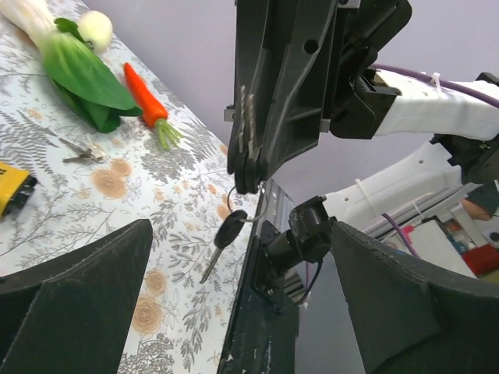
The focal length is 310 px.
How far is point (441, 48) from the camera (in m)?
0.613
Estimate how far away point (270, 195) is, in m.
0.761
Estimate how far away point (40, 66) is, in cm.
43.0
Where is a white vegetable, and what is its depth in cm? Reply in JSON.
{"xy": [94, 23], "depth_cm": 51.6}
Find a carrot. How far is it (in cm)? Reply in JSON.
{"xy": [154, 116], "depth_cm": 52.2}
